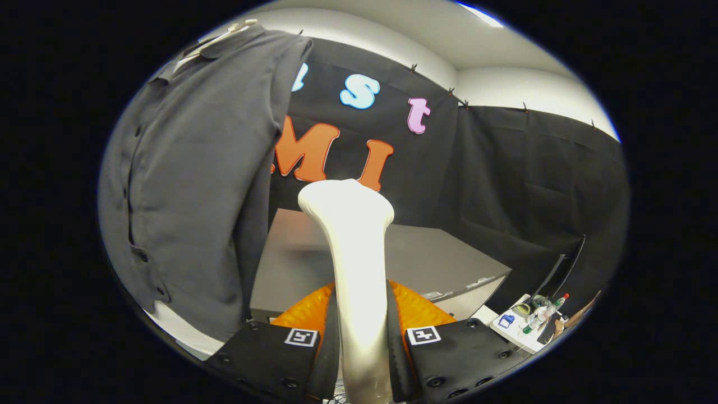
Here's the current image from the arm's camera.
I'm wondering how far point (370,340) is from point (481,261). (in mm) Tell me briefly.
Answer: ~426 millimetres
which is nearer, point (507,218) or point (449,229)
Tell me briefly.
Answer: The closer one is point (507,218).
distance from camera to point (481,261) in mm? Tell me briefly.
Answer: Its depth is about 383 millimetres.
how far away is point (370,340) from the camera in this shot
(in mm) Tell me briefly.
Answer: The depth is 82 millimetres.
What is the distance between the camera and point (383,303) in mm? Tell me briefly.
Answer: 102 millimetres from the camera.
From this vantage point, how far off is point (383,180) in mm? Tell me briefly.
Answer: About 963 millimetres.
What's the depth of point (222,279) in this frame in mm? Tell me briefly.
Answer: Somewhere near 152 millimetres.
